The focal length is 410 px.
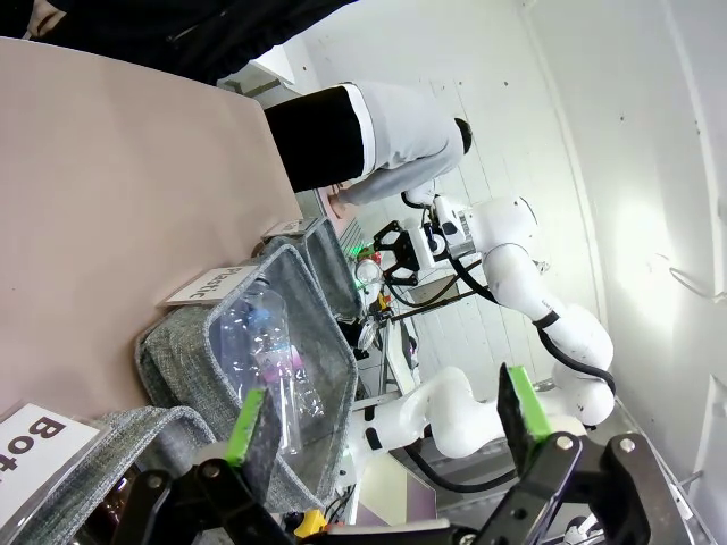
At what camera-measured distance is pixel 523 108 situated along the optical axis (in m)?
2.965

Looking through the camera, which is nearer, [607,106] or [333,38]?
[607,106]

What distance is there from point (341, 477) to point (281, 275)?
0.589m

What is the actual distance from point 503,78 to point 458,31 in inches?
20.90

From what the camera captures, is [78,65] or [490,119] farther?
[490,119]

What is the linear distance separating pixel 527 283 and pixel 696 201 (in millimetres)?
2075

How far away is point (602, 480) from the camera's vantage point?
3.36 inches

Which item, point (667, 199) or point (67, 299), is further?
point (667, 199)

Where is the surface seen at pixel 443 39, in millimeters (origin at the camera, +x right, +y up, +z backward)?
(634, 1903, -2851)

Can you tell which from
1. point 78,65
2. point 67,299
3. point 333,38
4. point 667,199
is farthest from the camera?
point 333,38

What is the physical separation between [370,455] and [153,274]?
69.3 centimetres

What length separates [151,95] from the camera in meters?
0.457

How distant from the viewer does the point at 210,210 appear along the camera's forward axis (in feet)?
1.796

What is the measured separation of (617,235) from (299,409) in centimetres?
316.1

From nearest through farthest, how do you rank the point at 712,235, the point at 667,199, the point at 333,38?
the point at 712,235, the point at 667,199, the point at 333,38

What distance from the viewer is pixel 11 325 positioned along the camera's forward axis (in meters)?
0.204

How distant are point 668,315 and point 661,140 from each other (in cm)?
129.9

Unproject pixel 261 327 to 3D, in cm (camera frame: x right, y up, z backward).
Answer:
(-14.4, -6.9, -56.8)

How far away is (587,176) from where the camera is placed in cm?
295.1

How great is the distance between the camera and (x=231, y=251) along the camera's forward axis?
575 millimetres

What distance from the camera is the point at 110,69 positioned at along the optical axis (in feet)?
1.222

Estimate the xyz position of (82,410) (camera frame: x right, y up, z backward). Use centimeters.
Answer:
(-20.9, -9.8, -24.4)

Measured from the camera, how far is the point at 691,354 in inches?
89.30
